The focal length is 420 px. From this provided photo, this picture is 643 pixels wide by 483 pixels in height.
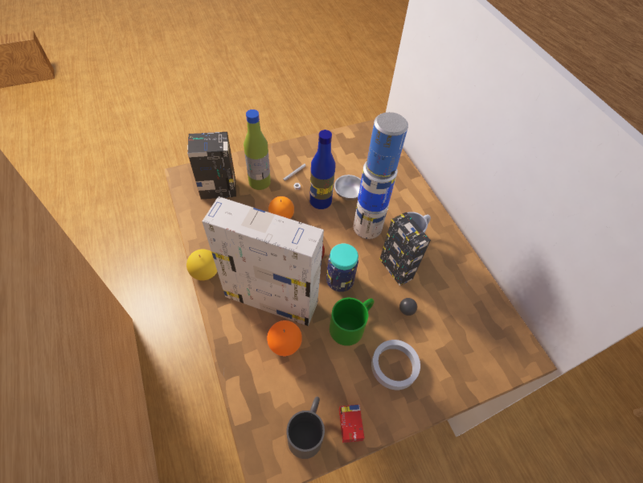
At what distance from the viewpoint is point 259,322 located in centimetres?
93.7

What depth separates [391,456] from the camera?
4.932 ft

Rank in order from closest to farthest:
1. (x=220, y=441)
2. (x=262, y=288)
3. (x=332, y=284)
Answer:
(x=262, y=288), (x=332, y=284), (x=220, y=441)

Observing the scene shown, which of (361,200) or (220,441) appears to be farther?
(220,441)

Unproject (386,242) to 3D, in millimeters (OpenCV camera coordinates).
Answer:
(149, 3, 975)

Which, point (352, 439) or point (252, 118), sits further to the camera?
point (252, 118)

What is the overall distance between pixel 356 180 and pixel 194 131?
153.8 centimetres

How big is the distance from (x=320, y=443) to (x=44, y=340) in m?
0.630

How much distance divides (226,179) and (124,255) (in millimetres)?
1086

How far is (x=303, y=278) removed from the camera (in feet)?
2.526

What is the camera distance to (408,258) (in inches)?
35.93

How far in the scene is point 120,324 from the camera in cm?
153.5

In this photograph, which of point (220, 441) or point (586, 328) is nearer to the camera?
point (586, 328)

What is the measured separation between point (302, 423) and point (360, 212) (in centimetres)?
47.9

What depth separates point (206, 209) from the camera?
1106 mm

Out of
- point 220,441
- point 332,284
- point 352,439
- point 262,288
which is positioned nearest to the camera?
point 352,439

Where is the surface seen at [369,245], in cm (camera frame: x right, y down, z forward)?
(12.0, 0.9, 106.7)

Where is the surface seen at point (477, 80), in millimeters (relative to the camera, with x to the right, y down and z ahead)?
(337, -346, 916)

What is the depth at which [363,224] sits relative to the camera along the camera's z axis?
1.031 m

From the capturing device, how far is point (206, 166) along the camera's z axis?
1.028 metres

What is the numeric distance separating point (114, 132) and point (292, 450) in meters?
2.174

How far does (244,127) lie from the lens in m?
2.428

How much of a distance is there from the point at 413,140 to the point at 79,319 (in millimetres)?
1055
